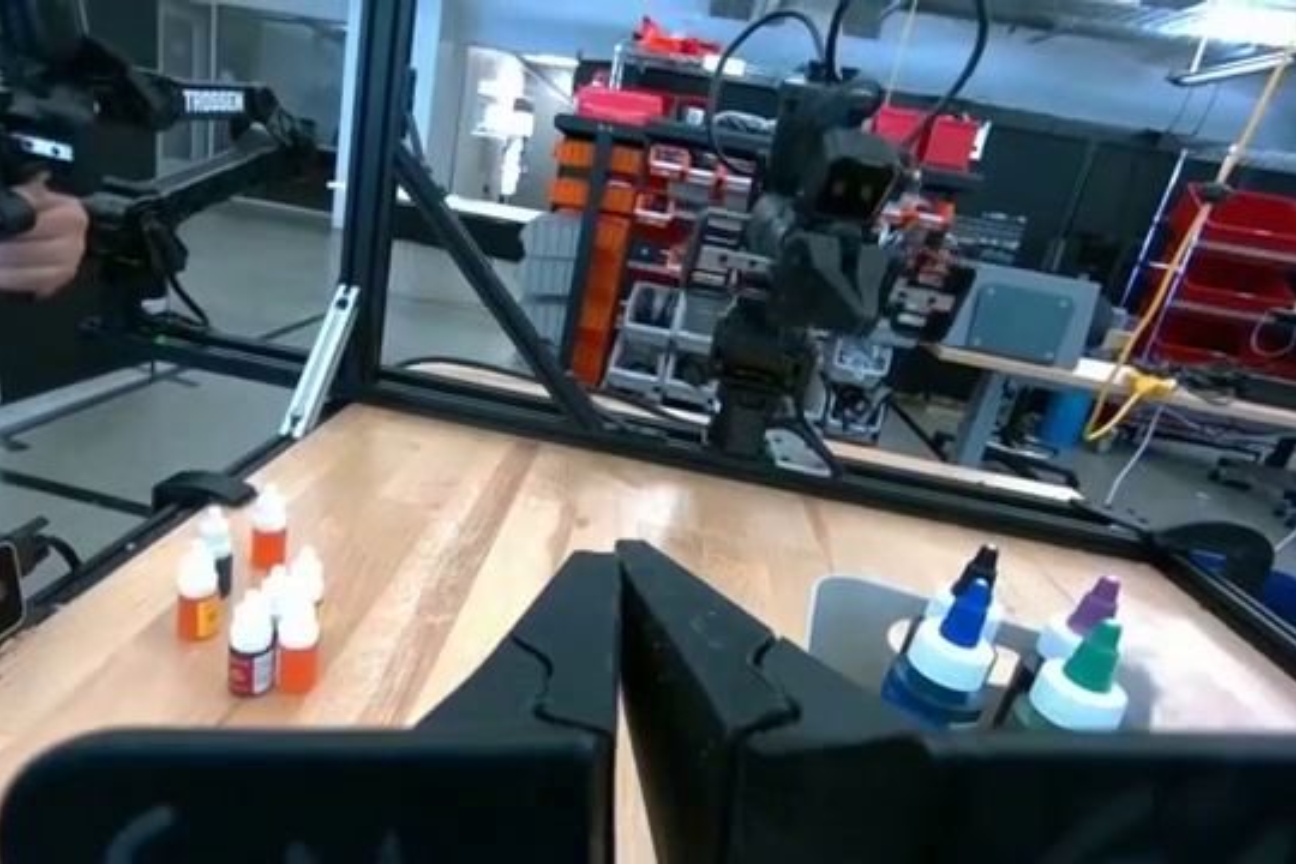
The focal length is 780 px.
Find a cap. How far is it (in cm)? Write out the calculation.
Location: (1098, 603)
Edge pixels: (1075, 630), (1119, 585)
Size in pixels = sqrt((1119 - 1075)^2 + (630 - 585)^2) = 63 px
Real size: about 2.4 cm
Depth = focal length * real size / size in pixels = 780 * 2.4 / 63 = 29.7 cm
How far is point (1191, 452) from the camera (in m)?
3.776
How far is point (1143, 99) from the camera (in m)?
3.828
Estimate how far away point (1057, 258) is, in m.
3.641
